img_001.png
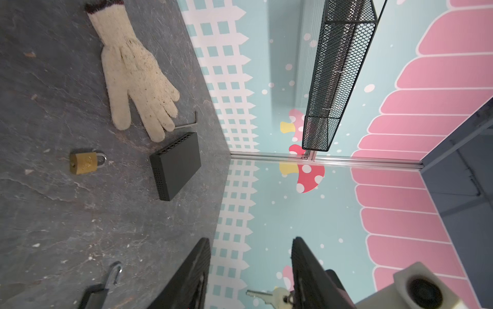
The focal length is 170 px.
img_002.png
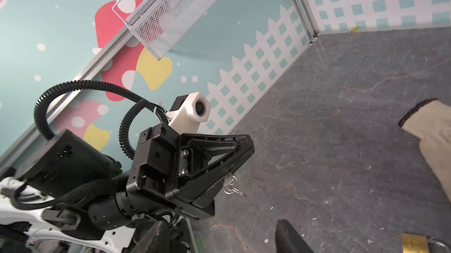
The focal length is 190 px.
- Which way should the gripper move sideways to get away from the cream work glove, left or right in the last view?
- left
